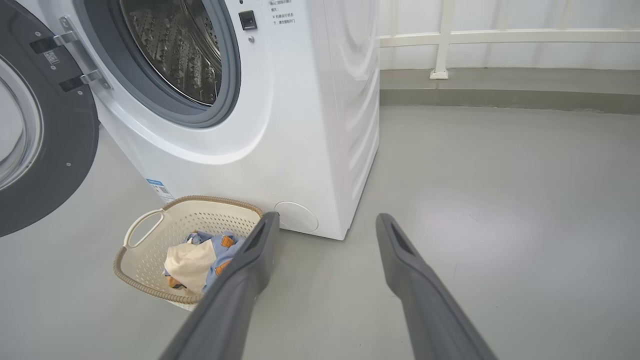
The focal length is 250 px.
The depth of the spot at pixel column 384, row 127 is 38.0 in.
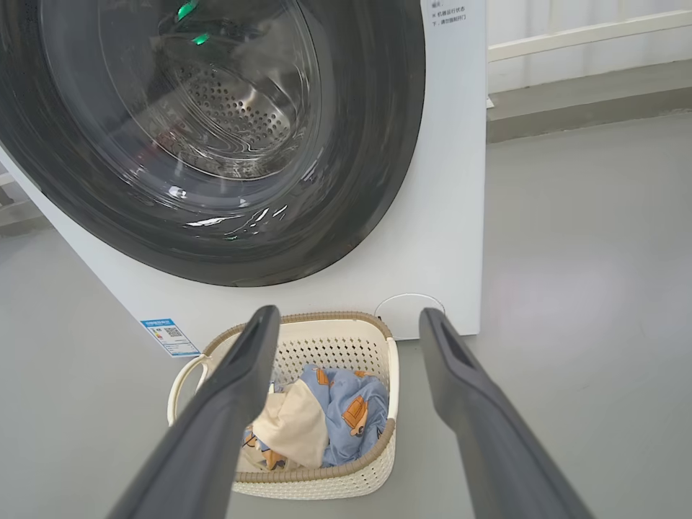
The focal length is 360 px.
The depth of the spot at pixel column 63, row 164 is 16.0 in.
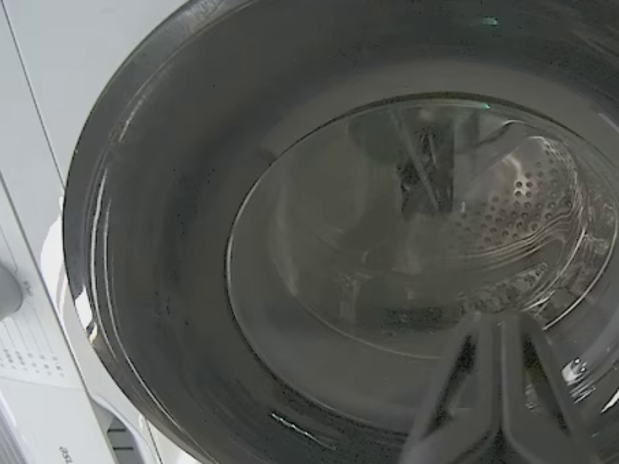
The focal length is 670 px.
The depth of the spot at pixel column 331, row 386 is 21.6 in.
